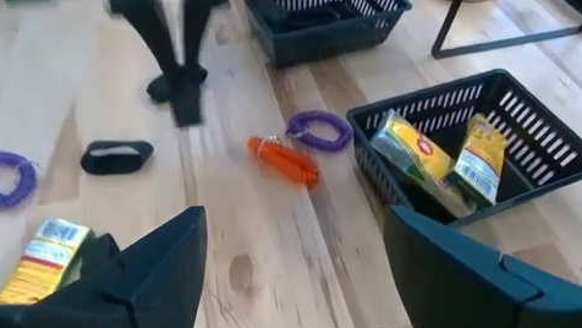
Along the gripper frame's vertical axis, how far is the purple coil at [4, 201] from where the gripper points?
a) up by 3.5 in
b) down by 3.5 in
b) down by 3.5 in
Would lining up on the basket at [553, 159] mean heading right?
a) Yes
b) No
a) Yes
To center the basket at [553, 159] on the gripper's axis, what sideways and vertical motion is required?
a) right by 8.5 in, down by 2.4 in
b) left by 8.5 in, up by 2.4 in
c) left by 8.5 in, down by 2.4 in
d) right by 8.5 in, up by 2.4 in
a) right by 8.5 in, down by 2.4 in
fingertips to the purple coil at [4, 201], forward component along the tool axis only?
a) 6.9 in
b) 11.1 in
a) 6.9 in
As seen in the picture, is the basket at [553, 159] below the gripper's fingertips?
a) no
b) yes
a) no
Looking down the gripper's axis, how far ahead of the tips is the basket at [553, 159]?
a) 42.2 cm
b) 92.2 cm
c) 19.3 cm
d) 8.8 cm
c) 19.3 cm
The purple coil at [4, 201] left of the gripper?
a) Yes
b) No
a) Yes
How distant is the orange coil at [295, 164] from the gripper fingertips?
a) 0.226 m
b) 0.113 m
a) 0.226 m
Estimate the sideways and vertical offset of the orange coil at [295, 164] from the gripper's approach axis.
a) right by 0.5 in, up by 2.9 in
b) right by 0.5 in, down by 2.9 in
b) right by 0.5 in, down by 2.9 in
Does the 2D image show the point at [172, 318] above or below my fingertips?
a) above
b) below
b) below
